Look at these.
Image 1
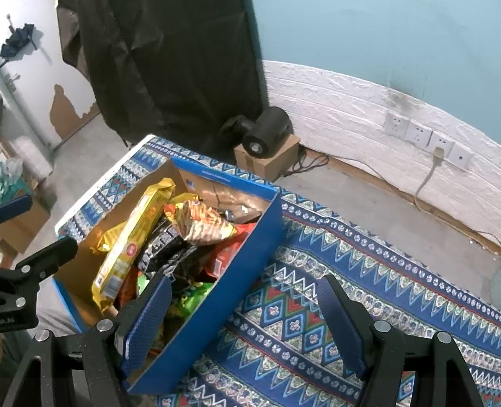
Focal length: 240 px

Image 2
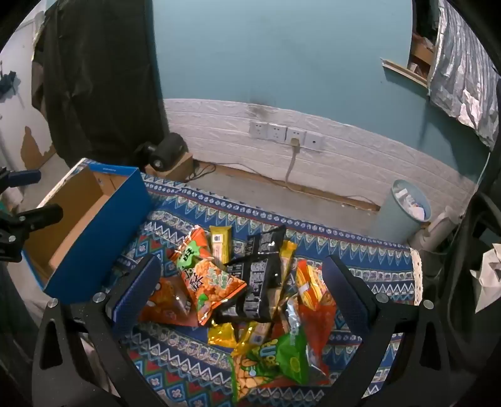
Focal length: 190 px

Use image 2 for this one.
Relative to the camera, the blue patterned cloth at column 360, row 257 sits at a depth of thirty-three centimetres.
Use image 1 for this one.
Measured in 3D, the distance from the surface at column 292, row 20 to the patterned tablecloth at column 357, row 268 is seventy-seven centimetres.
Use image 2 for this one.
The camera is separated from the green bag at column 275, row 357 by sixteen centimetres.
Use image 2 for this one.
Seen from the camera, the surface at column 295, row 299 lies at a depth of twenty-five centimetres.
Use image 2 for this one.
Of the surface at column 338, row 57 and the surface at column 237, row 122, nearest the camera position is the surface at column 338, row 57.
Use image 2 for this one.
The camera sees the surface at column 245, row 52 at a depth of sixty centimetres.
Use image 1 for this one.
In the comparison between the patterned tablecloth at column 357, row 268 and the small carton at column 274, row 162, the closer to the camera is the patterned tablecloth.
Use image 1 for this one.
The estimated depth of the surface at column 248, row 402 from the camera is twenty-two centimetres.
